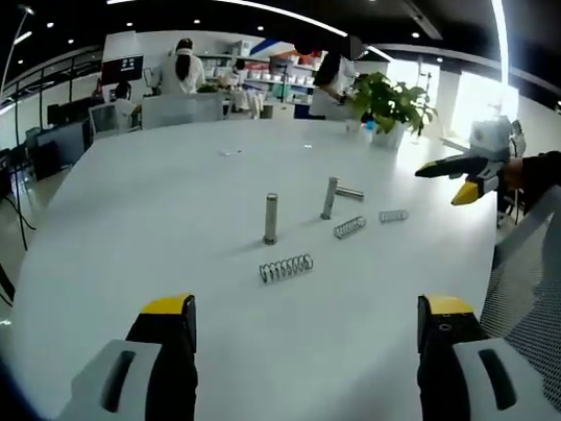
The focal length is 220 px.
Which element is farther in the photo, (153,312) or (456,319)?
(153,312)

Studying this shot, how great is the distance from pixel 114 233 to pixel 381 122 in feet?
2.93

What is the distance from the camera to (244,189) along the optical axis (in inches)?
14.34

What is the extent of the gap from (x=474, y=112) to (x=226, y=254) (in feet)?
14.76

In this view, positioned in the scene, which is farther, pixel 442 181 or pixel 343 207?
pixel 442 181

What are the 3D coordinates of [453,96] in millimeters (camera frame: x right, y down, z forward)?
(3171, -2115, 2736)

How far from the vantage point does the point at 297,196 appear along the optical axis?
35.6 cm

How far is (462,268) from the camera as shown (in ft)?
0.69

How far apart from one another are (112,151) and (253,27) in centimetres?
432.0

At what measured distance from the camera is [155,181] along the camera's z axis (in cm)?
36.1

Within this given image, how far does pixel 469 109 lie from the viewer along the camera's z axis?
2.54 metres

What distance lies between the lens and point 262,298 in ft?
0.58

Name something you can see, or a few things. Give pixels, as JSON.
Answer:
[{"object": "dark sleeve", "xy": [560, 180]}]

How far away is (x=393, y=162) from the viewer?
24.97 inches

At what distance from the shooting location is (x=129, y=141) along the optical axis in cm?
66.9

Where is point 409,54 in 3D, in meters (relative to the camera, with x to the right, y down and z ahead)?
(2.584, -3.201, 3.093)

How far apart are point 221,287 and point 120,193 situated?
273 mm

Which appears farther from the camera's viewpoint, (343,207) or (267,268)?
(343,207)
